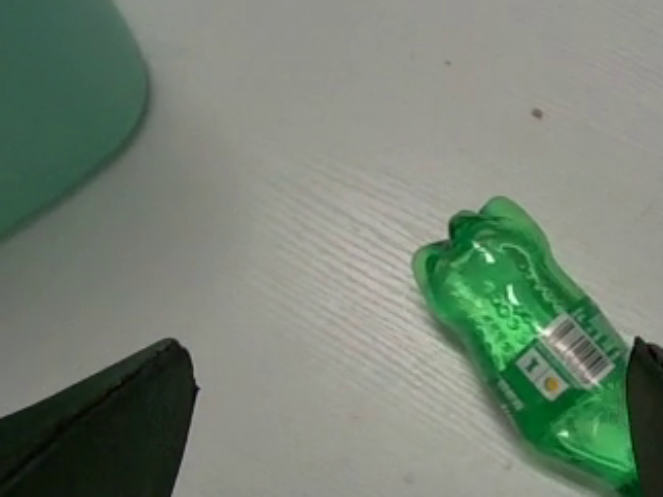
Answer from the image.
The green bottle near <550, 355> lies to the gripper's right.
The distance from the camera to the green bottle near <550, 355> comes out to 33.3 cm.
